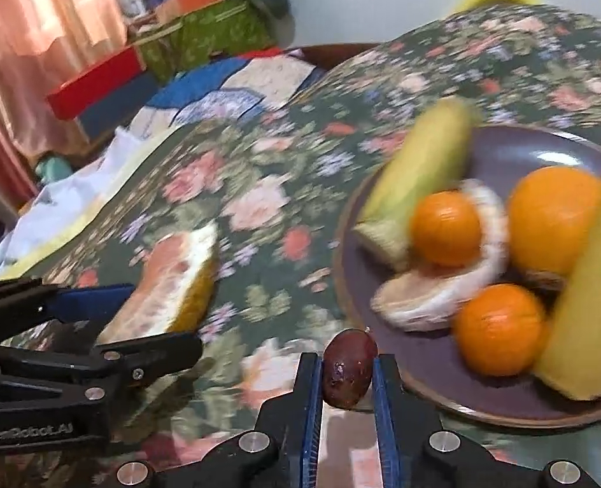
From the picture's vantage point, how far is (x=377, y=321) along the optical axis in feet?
0.560

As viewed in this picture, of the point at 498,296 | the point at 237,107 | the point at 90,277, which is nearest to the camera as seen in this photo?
the point at 498,296

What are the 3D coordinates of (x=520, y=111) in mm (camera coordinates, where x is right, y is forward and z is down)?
(209, 325, -133)

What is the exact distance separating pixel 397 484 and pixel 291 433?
0.028 m

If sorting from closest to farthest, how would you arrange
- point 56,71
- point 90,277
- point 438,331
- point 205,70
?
point 438,331 → point 90,277 → point 205,70 → point 56,71

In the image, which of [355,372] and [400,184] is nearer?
[355,372]

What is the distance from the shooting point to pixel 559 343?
4.47 inches

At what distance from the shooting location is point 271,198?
258 millimetres

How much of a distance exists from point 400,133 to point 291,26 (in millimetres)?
1535

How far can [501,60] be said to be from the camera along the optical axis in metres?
0.370

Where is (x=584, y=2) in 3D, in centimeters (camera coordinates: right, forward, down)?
(88.4, 85.1, -82.1)

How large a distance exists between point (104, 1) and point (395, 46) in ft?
4.885

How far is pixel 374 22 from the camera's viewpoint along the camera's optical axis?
1.360m

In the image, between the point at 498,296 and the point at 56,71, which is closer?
the point at 498,296

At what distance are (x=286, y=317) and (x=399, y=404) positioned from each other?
10.9 centimetres

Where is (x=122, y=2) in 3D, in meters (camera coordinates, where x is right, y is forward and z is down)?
(-0.838, 1.421, -1.105)

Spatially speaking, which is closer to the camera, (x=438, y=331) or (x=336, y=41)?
(x=438, y=331)

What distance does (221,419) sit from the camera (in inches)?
6.25

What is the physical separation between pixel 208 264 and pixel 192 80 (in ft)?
2.950

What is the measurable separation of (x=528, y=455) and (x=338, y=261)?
12.6 cm

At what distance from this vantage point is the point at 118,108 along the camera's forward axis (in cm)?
97.4

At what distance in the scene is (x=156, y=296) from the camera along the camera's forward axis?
19.3 centimetres

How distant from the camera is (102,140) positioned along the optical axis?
37.79 inches
